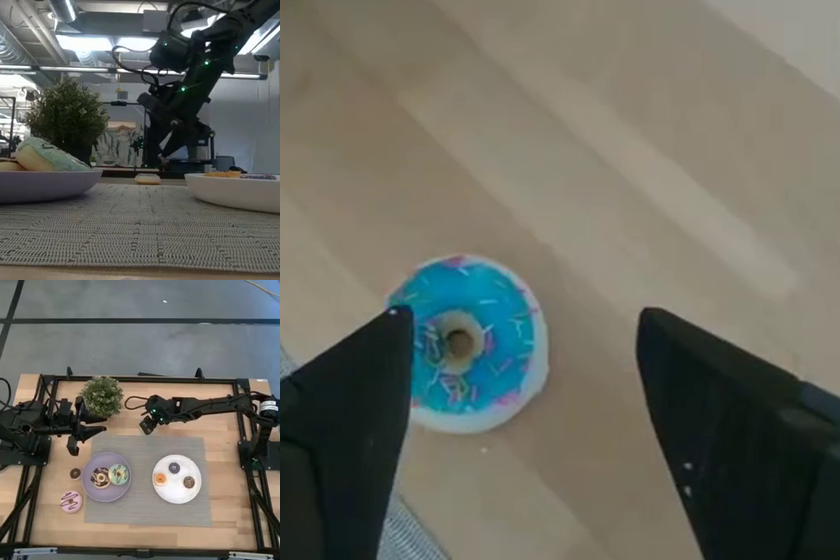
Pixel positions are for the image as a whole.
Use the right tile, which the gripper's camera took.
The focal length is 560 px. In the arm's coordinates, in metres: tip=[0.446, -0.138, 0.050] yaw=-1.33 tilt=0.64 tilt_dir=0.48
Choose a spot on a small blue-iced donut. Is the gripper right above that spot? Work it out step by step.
Small blue-iced donut: at (463, 355)
Where the gripper would land: (547, 363)
Offset right in the image ≈ -0.023 m
Offset up in the image ≈ 0.003 m
Image right, in the arm's axes = (cos(yaw), sin(yaw)) = (cos(-1.33), sin(-1.33)) = (0.238, -0.971)
Image up, in the arm's axes = (-sin(yaw), cos(yaw)) = (0.971, 0.238)
Move = offset right * image right + offset up * image up = -0.023 * (0.238, -0.971) + 0.003 * (0.971, 0.238) = (-0.003, 0.023) m
Goal = tip + move = (0.446, -0.138) + (-0.003, 0.023) = (0.443, -0.115) m
Length of the move = sqrt((-0.003)^2 + 0.023^2) = 0.023 m
Lined up (within 0.02 m)? 0.023 >= 0.02, so no
